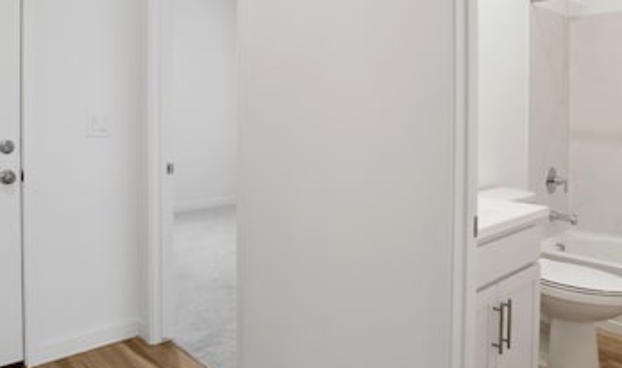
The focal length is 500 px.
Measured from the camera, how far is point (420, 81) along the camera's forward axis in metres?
1.38

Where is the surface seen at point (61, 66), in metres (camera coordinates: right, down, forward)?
(-1.23, -0.58, 2.36)

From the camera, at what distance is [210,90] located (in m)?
6.23

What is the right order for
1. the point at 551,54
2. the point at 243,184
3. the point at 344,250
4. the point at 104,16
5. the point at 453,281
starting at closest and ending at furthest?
the point at 453,281 < the point at 344,250 < the point at 243,184 < the point at 104,16 < the point at 551,54

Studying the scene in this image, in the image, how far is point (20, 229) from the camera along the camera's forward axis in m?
2.29

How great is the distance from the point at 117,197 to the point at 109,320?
25.9 inches

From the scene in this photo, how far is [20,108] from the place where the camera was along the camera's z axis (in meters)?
2.23

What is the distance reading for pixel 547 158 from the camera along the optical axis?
128 inches

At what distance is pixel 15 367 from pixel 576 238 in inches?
132

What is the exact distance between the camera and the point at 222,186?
6527mm

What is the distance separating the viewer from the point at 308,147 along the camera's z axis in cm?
171

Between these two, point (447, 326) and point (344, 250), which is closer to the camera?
point (447, 326)

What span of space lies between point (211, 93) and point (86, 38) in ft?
12.6

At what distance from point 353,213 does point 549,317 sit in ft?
4.73

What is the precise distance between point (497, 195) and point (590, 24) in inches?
67.9

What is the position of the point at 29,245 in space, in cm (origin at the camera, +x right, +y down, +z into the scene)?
(-134, 29, 231)

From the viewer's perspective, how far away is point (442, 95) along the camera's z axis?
134 cm

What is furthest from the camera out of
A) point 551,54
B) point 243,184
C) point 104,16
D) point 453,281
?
point 551,54

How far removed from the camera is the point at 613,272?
2.90 m

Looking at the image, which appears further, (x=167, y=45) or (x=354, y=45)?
(x=167, y=45)

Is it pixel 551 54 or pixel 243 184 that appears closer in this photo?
pixel 243 184

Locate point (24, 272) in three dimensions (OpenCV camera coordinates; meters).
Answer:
(-1.36, 0.42, 2.31)

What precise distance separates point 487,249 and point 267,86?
0.95 metres
